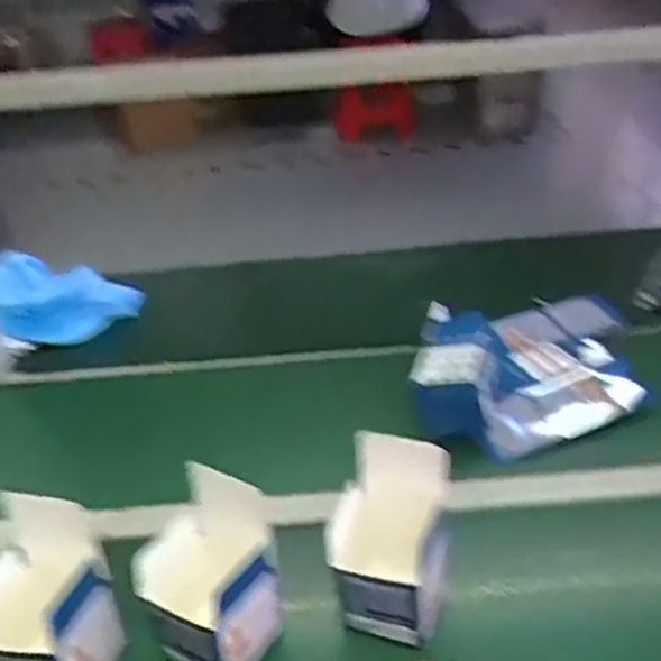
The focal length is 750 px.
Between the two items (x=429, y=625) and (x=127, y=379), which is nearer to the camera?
(x=429, y=625)

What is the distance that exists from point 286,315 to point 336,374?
1.093 ft

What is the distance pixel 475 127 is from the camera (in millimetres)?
2801

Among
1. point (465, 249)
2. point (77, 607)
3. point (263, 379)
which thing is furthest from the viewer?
point (465, 249)

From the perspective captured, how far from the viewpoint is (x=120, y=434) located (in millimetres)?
1075

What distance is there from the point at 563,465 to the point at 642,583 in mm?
154

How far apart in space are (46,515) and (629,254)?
1.054 m

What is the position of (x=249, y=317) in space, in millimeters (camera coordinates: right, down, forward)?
(-138, -23, 1290)

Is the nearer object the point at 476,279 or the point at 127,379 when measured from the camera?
the point at 127,379

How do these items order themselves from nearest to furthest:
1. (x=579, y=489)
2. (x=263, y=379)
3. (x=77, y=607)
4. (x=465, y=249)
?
(x=77, y=607) → (x=579, y=489) → (x=263, y=379) → (x=465, y=249)

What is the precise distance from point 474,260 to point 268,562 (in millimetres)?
864

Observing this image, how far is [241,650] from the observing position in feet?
2.175

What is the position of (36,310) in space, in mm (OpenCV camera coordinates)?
(-409, -28, 1049)

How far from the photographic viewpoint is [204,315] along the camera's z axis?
1.287 metres

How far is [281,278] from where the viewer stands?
4.158 feet

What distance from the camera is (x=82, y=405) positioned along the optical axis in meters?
1.059

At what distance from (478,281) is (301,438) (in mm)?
561

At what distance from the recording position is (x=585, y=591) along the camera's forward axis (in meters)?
0.861

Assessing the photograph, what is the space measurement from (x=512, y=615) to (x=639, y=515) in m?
0.186

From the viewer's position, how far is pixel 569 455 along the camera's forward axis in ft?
2.974

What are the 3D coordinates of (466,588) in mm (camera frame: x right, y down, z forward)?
(158, 301, 879)

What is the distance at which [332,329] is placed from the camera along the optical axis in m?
1.320
